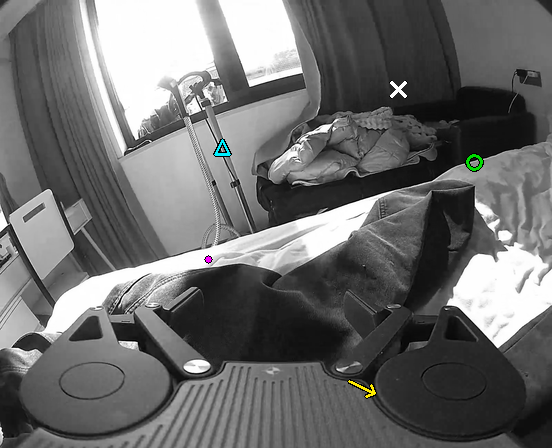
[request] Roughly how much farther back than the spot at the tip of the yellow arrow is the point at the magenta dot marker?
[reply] 32.9 cm
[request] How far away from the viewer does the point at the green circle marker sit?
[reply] 43.8 cm
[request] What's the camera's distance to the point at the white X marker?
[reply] 130.2 cm
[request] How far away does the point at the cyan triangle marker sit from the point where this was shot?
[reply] 110.6 cm
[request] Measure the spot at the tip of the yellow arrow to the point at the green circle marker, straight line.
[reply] 61.4 cm
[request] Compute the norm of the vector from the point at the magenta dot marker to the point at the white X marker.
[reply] 157.9 cm
